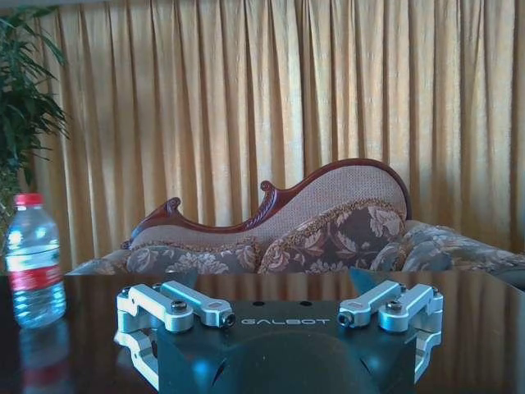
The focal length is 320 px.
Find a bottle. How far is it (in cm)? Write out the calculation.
Pixel: (31, 256)
Edge pixels: (26, 194), (40, 326)
Apparent span = sqrt((40 - 26)^2 + (326 - 194)^2) = 133 px
True span ≈ 20.6 cm
Depth = focal length * true span / apparent span = 320 * 20.6 / 133 = 49.6 cm
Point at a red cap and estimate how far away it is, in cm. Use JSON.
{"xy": [25, 199], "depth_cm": 48.7}
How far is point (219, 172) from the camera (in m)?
2.414
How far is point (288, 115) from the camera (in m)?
2.323
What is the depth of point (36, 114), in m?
1.957
